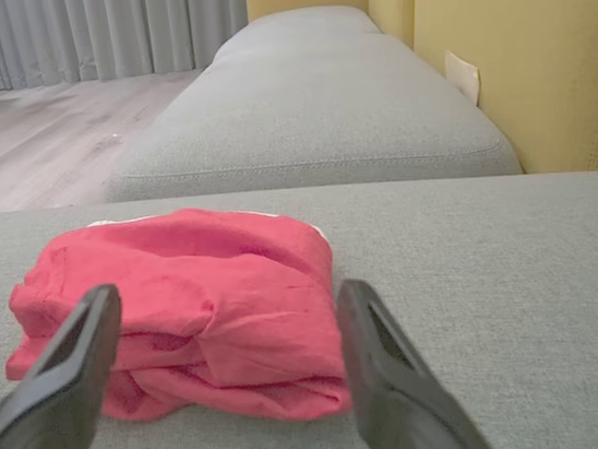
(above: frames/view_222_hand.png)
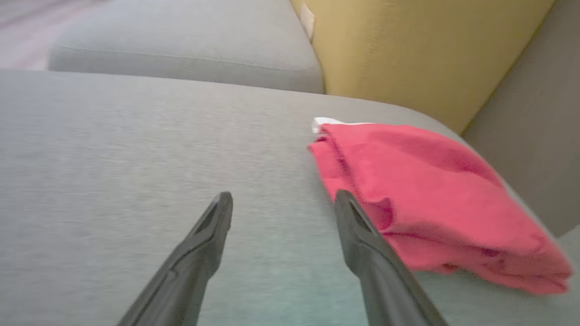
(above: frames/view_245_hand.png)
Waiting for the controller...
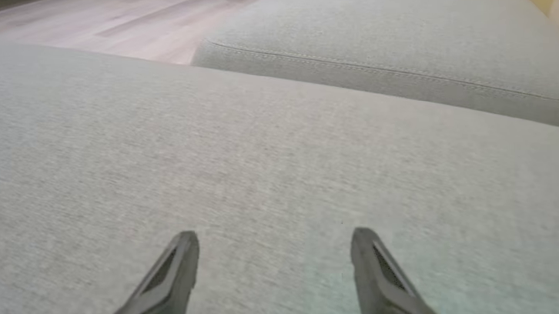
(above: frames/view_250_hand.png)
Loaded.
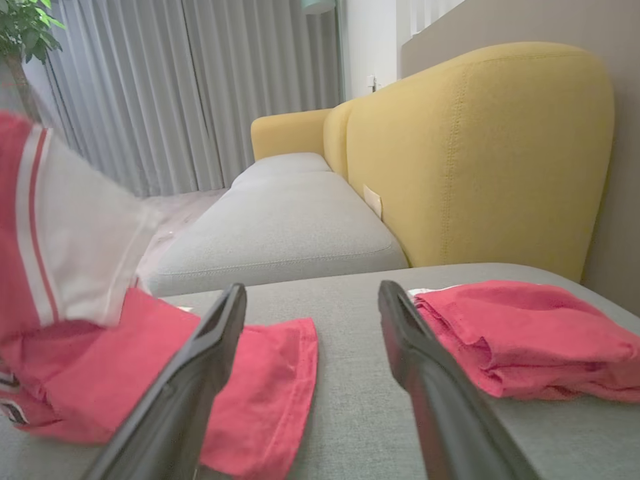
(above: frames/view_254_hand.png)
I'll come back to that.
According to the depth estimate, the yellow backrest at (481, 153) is 54.6 cm from the camera.
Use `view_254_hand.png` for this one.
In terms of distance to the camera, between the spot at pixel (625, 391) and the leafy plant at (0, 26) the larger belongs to the leafy plant at (0, 26).
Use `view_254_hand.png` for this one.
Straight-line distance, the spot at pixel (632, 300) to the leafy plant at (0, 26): 398.5 cm.
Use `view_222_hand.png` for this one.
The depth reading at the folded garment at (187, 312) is 20.8 cm.
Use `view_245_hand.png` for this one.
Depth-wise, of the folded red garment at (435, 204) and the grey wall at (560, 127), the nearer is the folded red garment.
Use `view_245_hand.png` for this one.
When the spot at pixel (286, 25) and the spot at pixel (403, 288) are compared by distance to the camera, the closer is the spot at pixel (403, 288).
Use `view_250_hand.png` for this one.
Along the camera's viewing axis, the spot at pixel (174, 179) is 17.2 cm out.
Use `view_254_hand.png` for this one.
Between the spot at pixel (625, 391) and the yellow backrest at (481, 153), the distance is 40.8 cm.
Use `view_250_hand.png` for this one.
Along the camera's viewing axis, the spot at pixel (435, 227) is 15.5 cm out.
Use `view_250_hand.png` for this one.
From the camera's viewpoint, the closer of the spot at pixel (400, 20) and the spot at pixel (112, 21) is the spot at pixel (400, 20).
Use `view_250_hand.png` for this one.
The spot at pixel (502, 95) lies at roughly 45.0 cm from the camera.
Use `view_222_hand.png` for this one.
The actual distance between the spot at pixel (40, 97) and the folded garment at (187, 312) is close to 371.0 cm.
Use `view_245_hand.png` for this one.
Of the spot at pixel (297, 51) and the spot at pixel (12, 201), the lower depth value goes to the spot at pixel (12, 201).
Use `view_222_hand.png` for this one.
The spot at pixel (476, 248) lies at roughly 36.0 cm from the camera.
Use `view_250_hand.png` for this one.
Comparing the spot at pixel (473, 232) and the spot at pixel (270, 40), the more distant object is the spot at pixel (270, 40).
